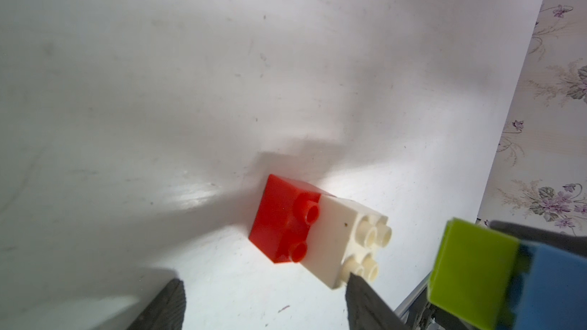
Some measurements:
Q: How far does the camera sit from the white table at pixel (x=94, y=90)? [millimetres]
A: 62 mm
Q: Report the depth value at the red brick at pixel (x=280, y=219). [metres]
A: 0.10 m
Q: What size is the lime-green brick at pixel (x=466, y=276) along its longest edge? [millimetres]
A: 31 mm
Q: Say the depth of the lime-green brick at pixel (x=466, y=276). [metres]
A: 0.09 m
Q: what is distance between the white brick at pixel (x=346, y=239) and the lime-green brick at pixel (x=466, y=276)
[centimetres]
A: 4 cm
